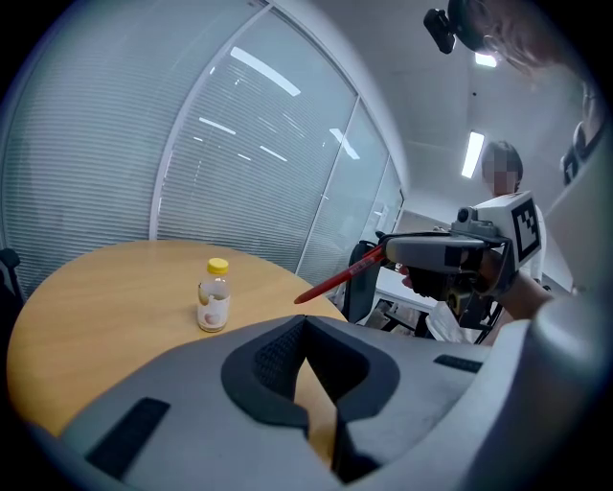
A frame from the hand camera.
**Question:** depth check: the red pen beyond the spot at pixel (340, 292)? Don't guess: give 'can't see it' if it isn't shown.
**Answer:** No.

